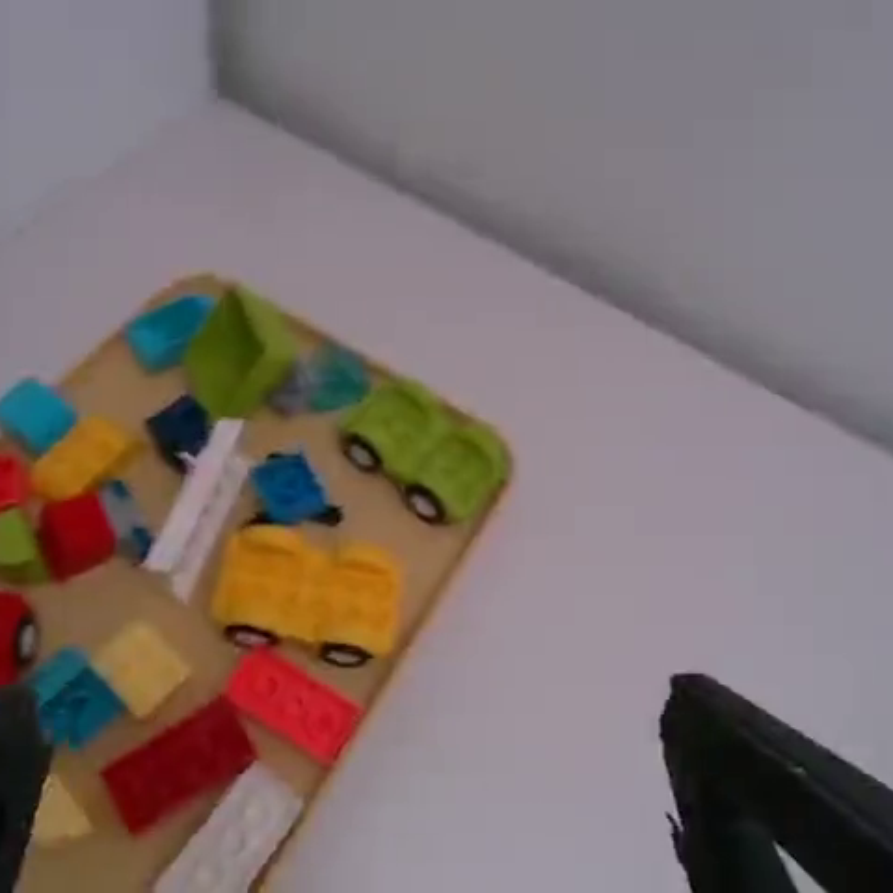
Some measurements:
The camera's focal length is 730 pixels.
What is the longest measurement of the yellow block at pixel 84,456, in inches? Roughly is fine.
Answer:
Probably 2 inches.
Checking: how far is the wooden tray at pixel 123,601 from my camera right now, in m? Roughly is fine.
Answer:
Around 0.39 metres.
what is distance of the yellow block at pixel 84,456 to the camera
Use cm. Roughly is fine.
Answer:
Around 41 centimetres.
